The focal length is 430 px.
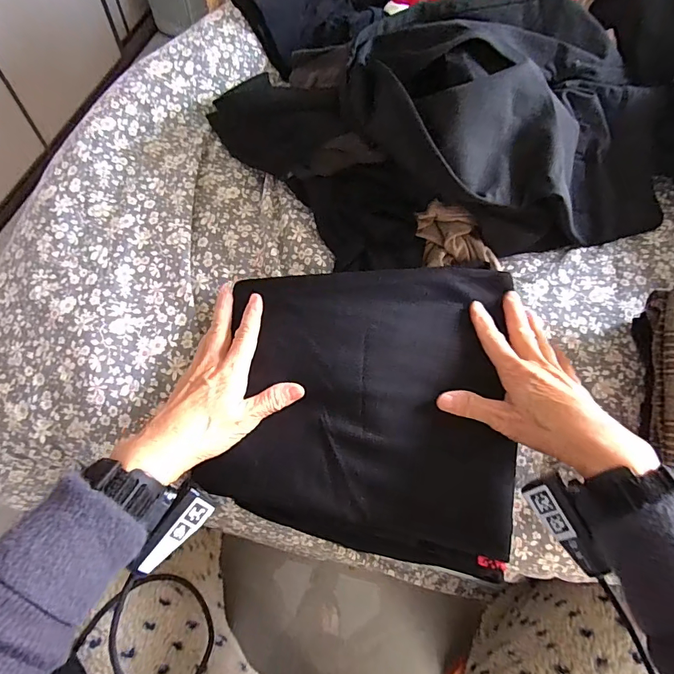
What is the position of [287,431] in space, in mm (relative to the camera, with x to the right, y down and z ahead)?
(-42, 81, 367)

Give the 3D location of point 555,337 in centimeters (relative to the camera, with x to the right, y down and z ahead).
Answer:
(22.0, 0.0, 43.2)

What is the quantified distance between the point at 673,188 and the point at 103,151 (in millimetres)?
689

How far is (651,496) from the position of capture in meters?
0.25

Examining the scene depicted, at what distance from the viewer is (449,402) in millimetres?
366

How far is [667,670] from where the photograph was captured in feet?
0.81

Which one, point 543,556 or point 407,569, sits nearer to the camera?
point 543,556

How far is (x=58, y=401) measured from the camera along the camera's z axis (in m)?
0.40

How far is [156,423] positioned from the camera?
0.33 m

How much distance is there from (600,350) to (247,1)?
60.2 centimetres

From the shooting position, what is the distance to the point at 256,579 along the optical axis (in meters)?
0.78

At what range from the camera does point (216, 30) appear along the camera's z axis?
21.50 inches

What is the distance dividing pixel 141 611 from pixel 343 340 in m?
0.30

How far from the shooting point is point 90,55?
1.47 m

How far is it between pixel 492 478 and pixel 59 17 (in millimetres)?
1783

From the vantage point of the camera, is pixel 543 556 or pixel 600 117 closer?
pixel 543 556

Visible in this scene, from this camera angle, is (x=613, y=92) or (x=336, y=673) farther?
(x=336, y=673)

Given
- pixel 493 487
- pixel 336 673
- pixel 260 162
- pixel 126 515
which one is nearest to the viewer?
pixel 126 515

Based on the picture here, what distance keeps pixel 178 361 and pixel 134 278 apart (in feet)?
0.32

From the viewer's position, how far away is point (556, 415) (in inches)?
12.30

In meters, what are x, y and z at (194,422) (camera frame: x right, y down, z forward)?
(-0.110, 0.066, 0.331)

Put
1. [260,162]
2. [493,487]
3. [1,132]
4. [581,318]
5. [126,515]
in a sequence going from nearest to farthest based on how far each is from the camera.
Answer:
[126,515], [493,487], [581,318], [260,162], [1,132]

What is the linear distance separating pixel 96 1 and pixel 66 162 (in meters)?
1.38
